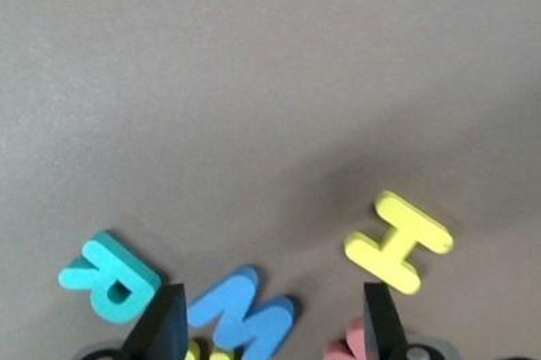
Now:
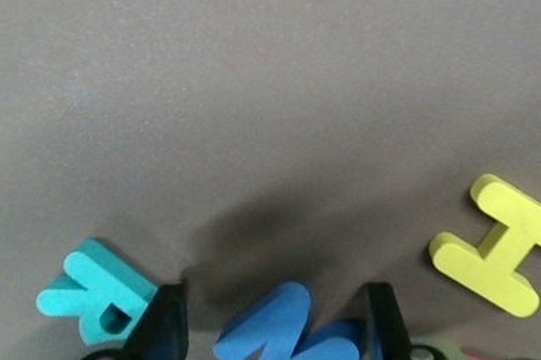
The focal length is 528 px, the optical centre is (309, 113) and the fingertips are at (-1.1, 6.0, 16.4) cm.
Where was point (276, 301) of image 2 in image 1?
[233, 278]
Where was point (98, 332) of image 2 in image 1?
[105, 302]
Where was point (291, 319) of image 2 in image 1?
[243, 293]
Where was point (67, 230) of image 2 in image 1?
[83, 221]
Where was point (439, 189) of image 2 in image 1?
[353, 199]
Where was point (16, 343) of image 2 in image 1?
[40, 310]
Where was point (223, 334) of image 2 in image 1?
[193, 303]
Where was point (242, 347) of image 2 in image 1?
[206, 312]
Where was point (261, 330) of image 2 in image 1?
[221, 300]
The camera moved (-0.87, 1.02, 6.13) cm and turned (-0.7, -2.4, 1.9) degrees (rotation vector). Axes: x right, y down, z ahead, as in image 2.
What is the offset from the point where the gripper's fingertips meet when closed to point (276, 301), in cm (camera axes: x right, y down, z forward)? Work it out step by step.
In image 1: (233, 278)
Lens distortion: small
With the camera's turn undone = (233, 278) rotated by (0.7, 2.4, -1.9) degrees = (261, 272)
Disparity in y = 272 − 301 = -29 px
Pixels from centre = 272 − 113 = 159 px
Depth = (focal length × move down − pixels from centre × move ahead) ÷ disparity = (528 × 1.02 − 159 × 6.13) ÷ (-29) = (538.56 − 974.67) ÷ (-29) = -436.11 ÷ (-29) = 15.0 cm
Right of the camera = (x − centre x) × depth ÷ focal length = (276 − 309) × 15.0 ÷ 528 = -0.9 cm
Down from the camera = (y − centre y) × depth ÷ focal length = (301 − 113) × 15.0 ÷ 528 = 5.3 cm
From the fingertips = (right, down, depth) − fingertips = (-0.9, 5.3, 15.0) − (-1.1, 6.0, 16.4) = (0.2, -0.7, -1.4) cm
If I closed now, would that point be between the fingertips? yes
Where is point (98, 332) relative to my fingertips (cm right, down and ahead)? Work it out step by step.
In image 1: (105, 302)
Lens distortion: small
With the camera's turn undone = (105, 302) rotated by (0.7, 2.4, -1.9) degrees = (137, 298)
Disparity in x = 137 − 98 = 39 px
Pixels from centre = 137 − 309 = -172 px
Depth = (focal length × move right − pixels from centre × move ahead) ÷ disparity = (528 × (-0.87) − (-172) × 6.13) ÷ 39 = (-459.36 − (-1054.36)) ÷ 39 = 595 ÷ 39 = 15.3 cm
Right of the camera = (x − centre x) × depth ÷ focal length = (98 − 309) × 15.3 ÷ 528 = -6.1 cm
Down from the camera = (y − centre y) × depth ÷ focal length = (332 − 113) × 15.3 ÷ 528 = 6.3 cm
From the fingertips = (right, down, depth) − fingertips = (-6.1, 6.3, 15.3) − (-1.1, 6.0, 16.4) = (-5.0, 0.3, -1.1) cm
If I closed now, would that point be between the fingertips? no
